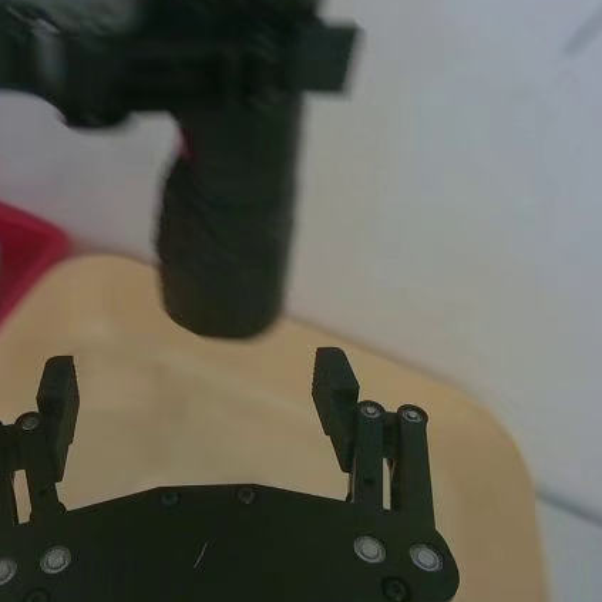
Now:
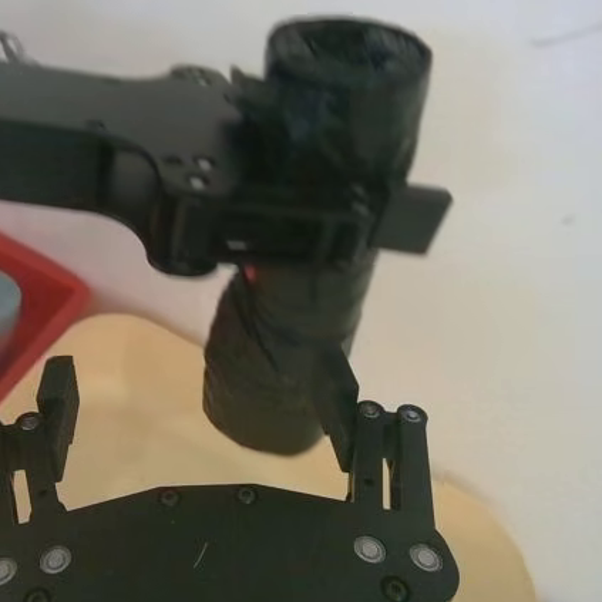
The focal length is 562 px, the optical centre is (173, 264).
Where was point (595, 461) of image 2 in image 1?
[572, 341]
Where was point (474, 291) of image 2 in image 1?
[438, 184]
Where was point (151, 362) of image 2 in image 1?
[134, 300]
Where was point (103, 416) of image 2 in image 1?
[93, 358]
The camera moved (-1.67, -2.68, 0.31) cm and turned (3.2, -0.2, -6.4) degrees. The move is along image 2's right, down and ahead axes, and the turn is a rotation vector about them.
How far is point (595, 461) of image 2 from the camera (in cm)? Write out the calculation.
Same point in image 1: (572, 341)
Lens distortion: too large to triangulate
Depth ≈ 35.6 cm
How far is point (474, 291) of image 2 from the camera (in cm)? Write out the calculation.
Same point in image 1: (438, 184)
Lens distortion: small
With the camera's turn undone = (438, 184) rotated by (-3.2, 0.2, 6.4) degrees = (445, 246)
Parallax in y = 246 − 291 = -45 px
Pixels from centre = 246 − 264 = -18 px
Depth = (focal length × move down − pixels from centre × move ahead) / parallax = (562 × (-2.68) − (-18) × 0.31) / (-45) = (-1506.16 − (-5.58)) / (-45) = -1500.58 / (-45) = 33.3 cm
